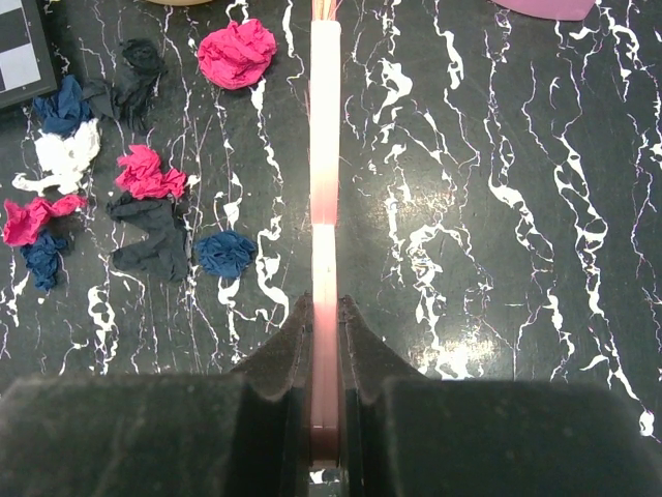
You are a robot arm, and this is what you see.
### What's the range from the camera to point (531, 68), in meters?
Somewhere near 0.349 m.

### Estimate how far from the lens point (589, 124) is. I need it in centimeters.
Point (589, 124) sits about 34.4 cm away.

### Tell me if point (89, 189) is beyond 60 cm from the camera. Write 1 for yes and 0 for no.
0

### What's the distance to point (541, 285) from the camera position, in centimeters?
34.6 cm, roughly.

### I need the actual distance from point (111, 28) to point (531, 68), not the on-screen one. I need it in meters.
Straight line: 0.394 m.

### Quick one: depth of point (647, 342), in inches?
Its depth is about 13.2 in.

